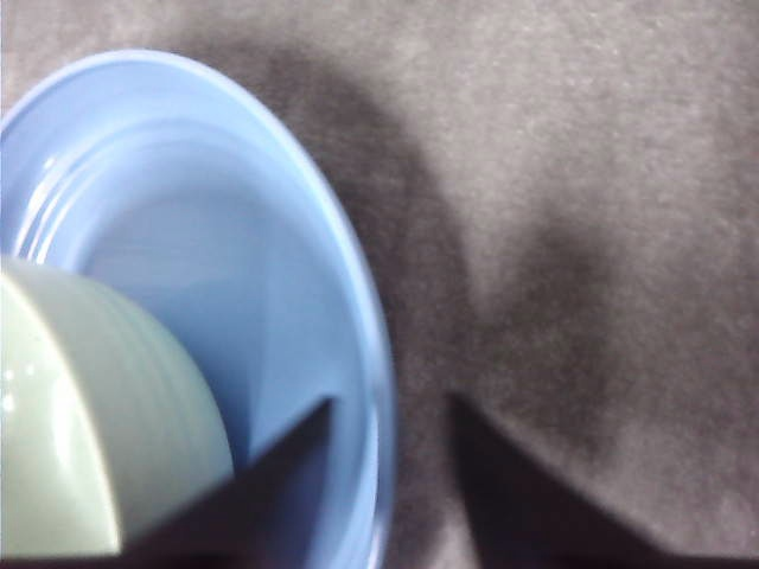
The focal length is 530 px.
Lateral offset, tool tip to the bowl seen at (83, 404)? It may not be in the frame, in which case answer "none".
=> Left: 2.7 in
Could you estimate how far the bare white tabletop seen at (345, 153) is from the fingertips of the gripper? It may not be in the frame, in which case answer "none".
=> none
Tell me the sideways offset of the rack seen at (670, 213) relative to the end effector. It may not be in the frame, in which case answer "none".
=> none
